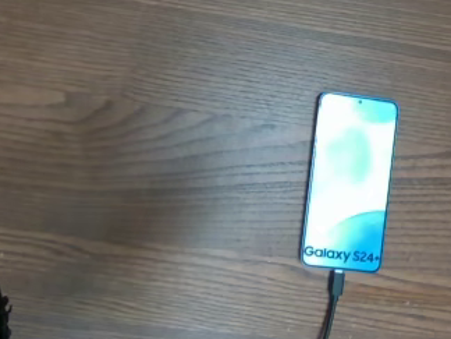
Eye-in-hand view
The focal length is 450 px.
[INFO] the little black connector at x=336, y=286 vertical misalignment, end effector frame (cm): down by 22.5
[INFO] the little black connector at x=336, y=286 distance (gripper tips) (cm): 34.5
